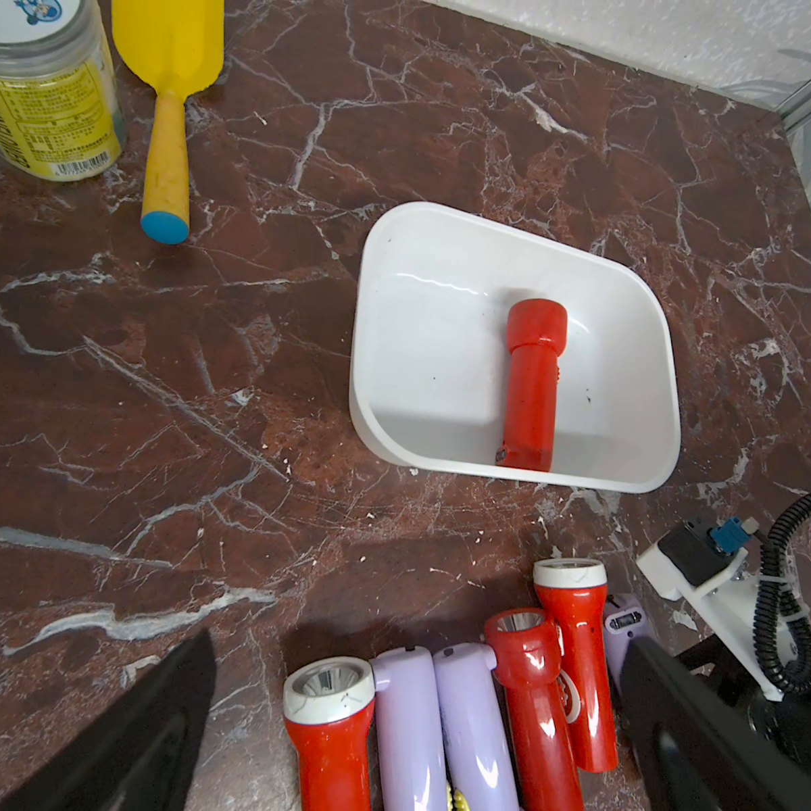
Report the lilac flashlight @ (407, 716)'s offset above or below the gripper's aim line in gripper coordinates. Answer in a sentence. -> The gripper should go 16.7 cm down.
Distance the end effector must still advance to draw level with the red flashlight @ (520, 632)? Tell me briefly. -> Around 12.6 cm forward.
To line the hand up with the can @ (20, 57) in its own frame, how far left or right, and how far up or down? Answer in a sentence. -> It's 18.4 cm left and 12.7 cm up.
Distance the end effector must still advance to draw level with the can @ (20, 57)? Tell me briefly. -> Around 19.4 cm forward.
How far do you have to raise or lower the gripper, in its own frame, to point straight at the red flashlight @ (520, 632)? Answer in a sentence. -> The gripper should go 15.4 cm down.
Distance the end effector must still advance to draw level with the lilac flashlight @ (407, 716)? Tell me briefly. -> Around 8.7 cm forward.
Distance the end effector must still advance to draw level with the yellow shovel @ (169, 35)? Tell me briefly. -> Around 32.1 cm forward.
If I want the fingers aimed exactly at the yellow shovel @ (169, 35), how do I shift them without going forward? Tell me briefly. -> Roughly 16.9 cm left and 15.8 cm up.
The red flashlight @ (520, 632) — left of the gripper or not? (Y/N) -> N
